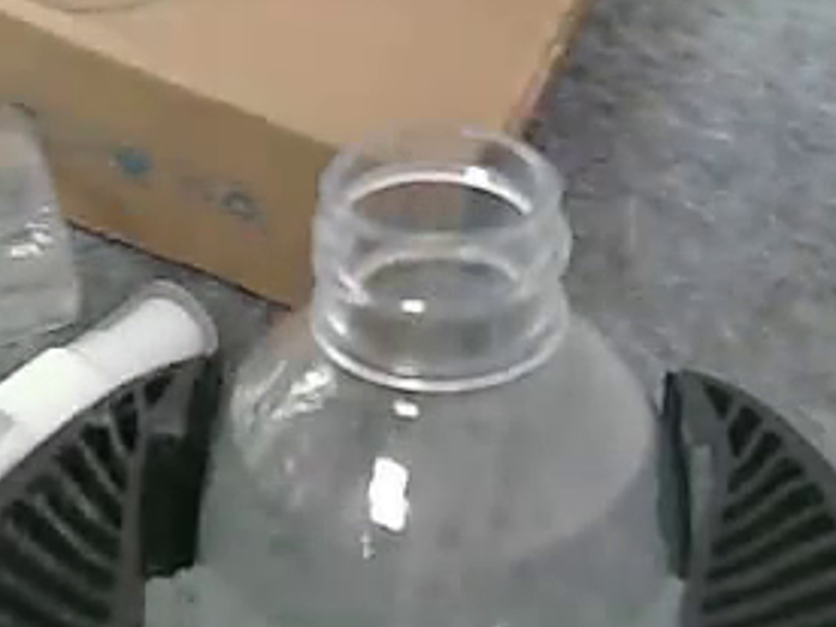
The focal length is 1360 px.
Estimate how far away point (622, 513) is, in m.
0.111
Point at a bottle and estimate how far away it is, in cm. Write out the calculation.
Location: (434, 589)
Opposite edges: (207, 489), (658, 489)
Size in the image = 658 - 207 = 451 px
Actual size ≈ 3.7 cm
Depth = focal length · actual size / size in the image = 1360 · 3.7 / 451 = 11.2 cm
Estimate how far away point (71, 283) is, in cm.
27.2
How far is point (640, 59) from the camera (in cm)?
34.8
